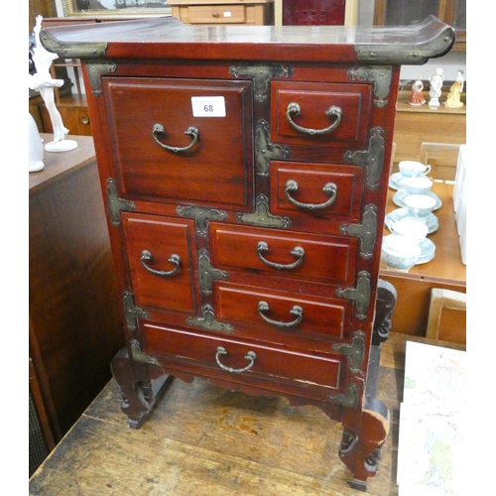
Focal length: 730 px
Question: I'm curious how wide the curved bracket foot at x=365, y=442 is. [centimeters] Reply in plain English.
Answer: About 7 centimetres across.

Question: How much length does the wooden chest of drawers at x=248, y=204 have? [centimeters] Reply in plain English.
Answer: Around 83 centimetres long.

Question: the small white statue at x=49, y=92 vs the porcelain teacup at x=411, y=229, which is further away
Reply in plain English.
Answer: The porcelain teacup is further.

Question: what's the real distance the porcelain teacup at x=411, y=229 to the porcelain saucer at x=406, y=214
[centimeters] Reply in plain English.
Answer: About 11 centimetres, straight-line.

